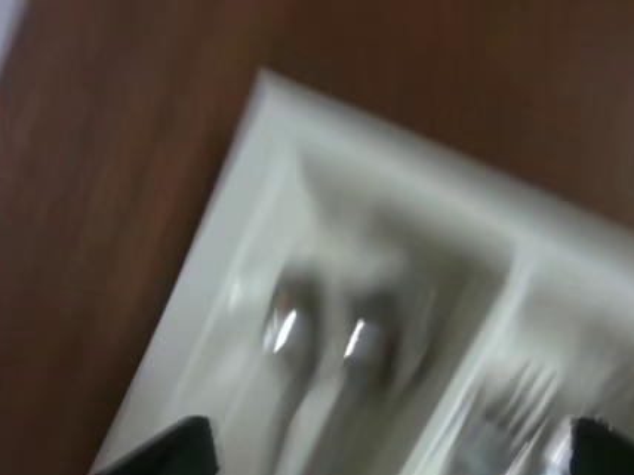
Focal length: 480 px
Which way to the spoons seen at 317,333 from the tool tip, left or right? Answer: Left
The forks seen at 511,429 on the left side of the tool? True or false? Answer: False
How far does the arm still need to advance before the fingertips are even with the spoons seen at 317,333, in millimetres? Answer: 127 millimetres
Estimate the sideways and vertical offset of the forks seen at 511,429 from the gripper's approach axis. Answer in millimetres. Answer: 57 millimetres right and 89 millimetres down
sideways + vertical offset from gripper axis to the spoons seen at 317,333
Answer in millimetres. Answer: 34 millimetres left and 57 millimetres down
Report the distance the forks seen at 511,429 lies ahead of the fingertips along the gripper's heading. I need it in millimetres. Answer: 97 millimetres
